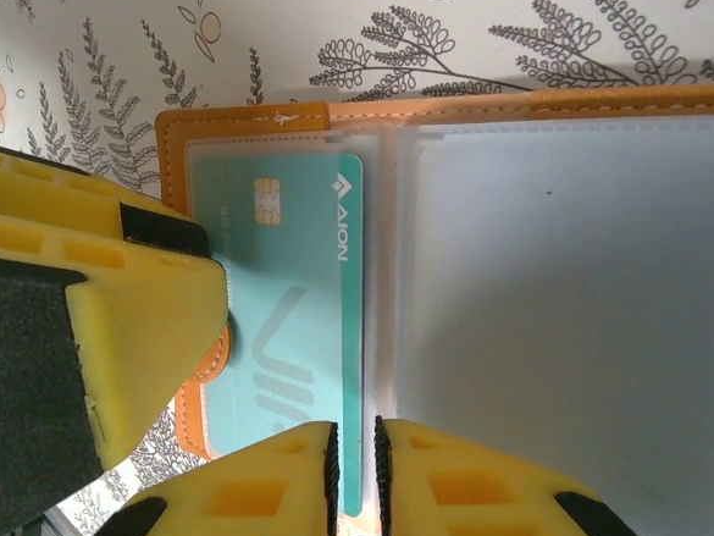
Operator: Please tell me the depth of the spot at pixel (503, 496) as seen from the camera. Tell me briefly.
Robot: 6.8 cm.
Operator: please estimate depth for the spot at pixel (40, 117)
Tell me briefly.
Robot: It's 17.3 cm away.
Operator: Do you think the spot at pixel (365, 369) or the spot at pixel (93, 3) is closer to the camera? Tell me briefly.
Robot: Looks like the spot at pixel (365, 369).
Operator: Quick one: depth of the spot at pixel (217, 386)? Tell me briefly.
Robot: About 13.8 cm from the camera.
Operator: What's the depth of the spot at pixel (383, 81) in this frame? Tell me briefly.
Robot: Roughly 9.9 cm from the viewpoint.
